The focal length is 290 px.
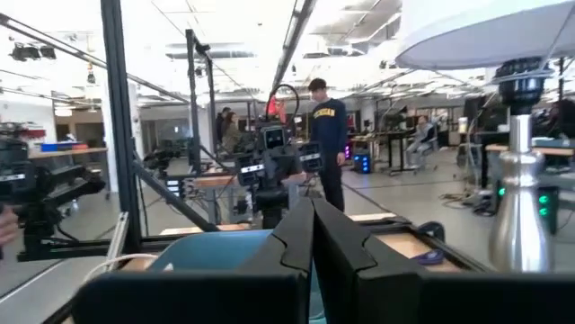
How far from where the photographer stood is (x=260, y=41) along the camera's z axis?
489.3 centimetres

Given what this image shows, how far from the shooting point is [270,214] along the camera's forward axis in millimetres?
761

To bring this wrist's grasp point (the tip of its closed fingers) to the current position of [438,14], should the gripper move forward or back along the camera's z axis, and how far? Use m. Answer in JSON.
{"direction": "forward", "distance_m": 0.179}

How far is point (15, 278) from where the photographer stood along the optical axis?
237.1cm

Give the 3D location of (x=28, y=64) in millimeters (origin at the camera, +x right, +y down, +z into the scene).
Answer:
(-3886, -1444, 4358)

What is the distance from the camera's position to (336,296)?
7.5 cm

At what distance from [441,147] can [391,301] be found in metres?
5.976

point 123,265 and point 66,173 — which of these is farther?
point 66,173

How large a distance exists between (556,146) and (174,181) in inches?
143.33

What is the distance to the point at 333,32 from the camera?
16.499 ft

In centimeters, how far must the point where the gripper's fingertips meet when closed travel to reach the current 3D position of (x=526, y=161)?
32.1

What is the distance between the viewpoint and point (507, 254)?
0.324 metres

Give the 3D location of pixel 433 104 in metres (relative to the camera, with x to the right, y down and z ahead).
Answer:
(2.673, -1.009, 5.279)

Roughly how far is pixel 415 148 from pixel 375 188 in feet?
3.465

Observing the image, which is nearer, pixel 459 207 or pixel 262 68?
pixel 459 207

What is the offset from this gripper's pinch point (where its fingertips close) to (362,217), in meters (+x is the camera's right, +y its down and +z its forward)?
(0.225, 0.157, 0.793)

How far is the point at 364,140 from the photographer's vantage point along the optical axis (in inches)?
209.06

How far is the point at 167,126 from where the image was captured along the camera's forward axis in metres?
4.896

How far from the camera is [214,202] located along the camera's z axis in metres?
2.066

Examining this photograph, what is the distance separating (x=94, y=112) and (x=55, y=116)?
577 millimetres

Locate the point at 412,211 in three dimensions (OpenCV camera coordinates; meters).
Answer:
(1.642, 0.655, 3.780)

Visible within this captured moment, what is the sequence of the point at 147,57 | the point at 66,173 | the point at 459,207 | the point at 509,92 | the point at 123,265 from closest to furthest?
the point at 509,92 → the point at 123,265 → the point at 66,173 → the point at 459,207 → the point at 147,57

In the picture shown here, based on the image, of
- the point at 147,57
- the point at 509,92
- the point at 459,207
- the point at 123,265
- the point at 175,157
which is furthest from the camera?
the point at 147,57

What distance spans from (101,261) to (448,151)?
18.880 feet

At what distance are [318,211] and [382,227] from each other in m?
0.765

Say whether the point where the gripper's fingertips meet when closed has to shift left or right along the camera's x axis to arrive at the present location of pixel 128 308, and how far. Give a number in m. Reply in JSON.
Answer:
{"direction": "left", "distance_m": 0.029}
